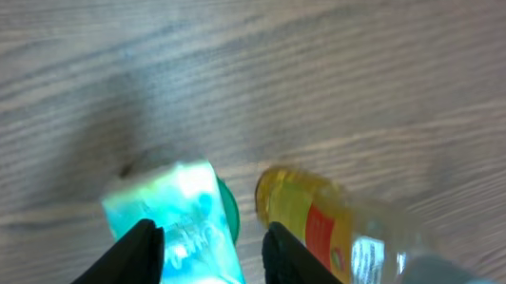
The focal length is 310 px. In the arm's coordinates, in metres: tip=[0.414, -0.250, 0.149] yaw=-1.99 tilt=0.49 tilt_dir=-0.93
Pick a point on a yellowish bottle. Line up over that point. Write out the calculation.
Yellowish bottle: pixel (363, 238)
Going straight down, the gripper lands at: (182, 201)
Gap right in the picture ~ 0.088 m
Gap up in the picture ~ -0.022 m
Picture right, in the arm's axes = (cos(yaw), sin(yaw)) = (cos(-1.99), sin(-1.99)) = (-0.407, -0.913)
Picture up, in the arm's axes = (-sin(yaw), cos(yaw)) = (0.913, -0.407)
Move = gap right * picture right + gap up * picture up = 0.088 * (-0.407, -0.913) + (-0.022) * (0.913, -0.407) = (-0.056, -0.071) m
Goal = tip + move = (0.414, -0.250) + (-0.056, -0.071) = (0.358, -0.321) m
Length of the move = sqrt((-0.056)**2 + (-0.071)**2) = 0.090 m
Lined up before moving (within 0.02 m)? 0.090 >= 0.02, so no
